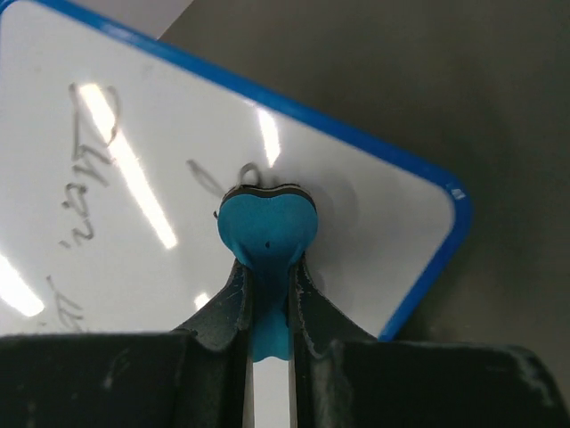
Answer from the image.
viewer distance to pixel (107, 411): 3.0 cm
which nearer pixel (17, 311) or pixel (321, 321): pixel (321, 321)
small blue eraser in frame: yes
